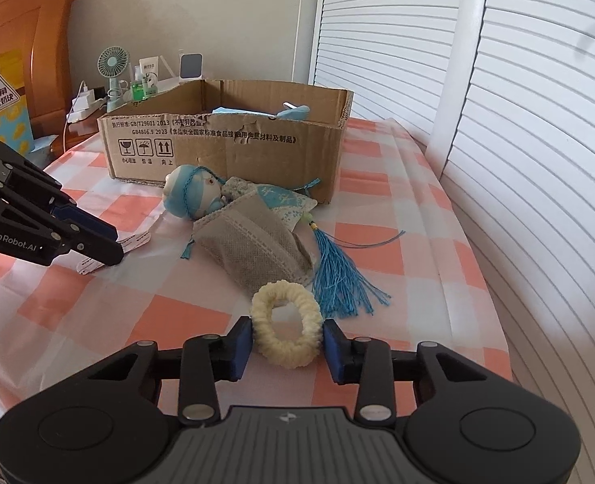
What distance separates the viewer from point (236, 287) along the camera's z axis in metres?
0.193

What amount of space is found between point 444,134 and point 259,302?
0.402 m

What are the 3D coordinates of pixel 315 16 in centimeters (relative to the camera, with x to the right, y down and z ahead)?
(7.2, -80.6, 85.1)

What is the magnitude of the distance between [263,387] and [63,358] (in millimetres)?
126

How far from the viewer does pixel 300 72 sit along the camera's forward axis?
3.288 ft

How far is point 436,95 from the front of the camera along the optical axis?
0.439m

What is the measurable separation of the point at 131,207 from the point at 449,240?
0.302 meters

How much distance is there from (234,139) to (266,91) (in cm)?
24.8

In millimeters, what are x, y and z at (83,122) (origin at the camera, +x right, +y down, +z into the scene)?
(-621, -360, 664)

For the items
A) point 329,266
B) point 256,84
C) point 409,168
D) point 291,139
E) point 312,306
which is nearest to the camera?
point 312,306

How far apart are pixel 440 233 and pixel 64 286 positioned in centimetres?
32.1

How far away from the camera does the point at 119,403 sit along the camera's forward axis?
50 millimetres

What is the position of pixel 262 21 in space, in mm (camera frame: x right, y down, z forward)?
(-115, -788, 855)

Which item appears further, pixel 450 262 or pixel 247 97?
pixel 247 97

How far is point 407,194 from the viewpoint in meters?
0.309

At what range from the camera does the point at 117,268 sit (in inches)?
7.64

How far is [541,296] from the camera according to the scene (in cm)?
25.9

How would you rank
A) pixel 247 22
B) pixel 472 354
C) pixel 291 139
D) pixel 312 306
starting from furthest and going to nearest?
1. pixel 247 22
2. pixel 291 139
3. pixel 472 354
4. pixel 312 306

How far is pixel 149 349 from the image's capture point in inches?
3.18

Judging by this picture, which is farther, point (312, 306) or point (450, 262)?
point (450, 262)

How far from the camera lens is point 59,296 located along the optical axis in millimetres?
165

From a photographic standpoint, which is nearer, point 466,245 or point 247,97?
point 466,245

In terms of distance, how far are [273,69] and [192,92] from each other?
0.701 m
